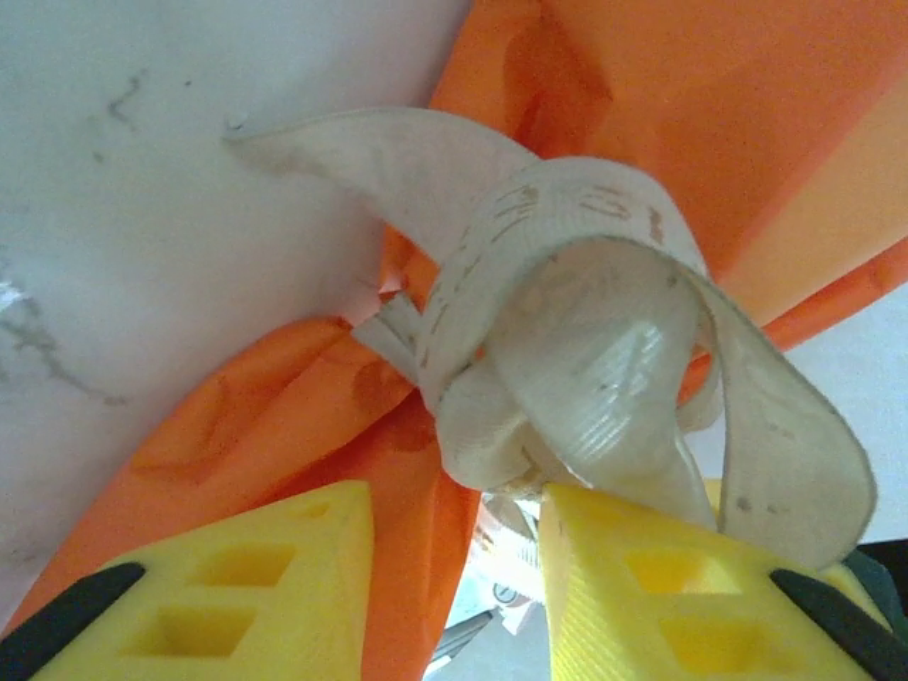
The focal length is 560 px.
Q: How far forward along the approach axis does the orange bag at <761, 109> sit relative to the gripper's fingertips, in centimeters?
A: 1.4 cm
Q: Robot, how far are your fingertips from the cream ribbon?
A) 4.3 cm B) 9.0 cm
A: A)
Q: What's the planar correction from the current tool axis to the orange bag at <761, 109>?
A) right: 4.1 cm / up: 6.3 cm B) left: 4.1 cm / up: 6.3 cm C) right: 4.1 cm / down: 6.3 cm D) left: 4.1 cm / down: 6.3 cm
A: A)
